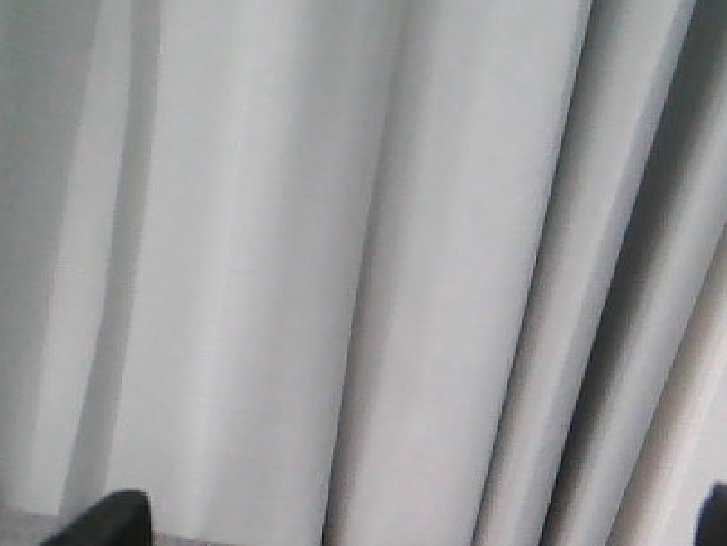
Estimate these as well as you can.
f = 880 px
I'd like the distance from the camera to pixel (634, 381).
Around 60.9 centimeters.
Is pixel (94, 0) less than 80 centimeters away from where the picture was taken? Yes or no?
Yes.
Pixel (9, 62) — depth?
Around 56.0 centimeters.
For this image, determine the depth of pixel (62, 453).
Around 65.0 centimeters.
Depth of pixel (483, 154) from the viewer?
Around 56.8 centimeters.
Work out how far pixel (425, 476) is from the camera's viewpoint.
Around 63.2 centimeters.
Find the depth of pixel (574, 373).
Around 60.6 centimeters.
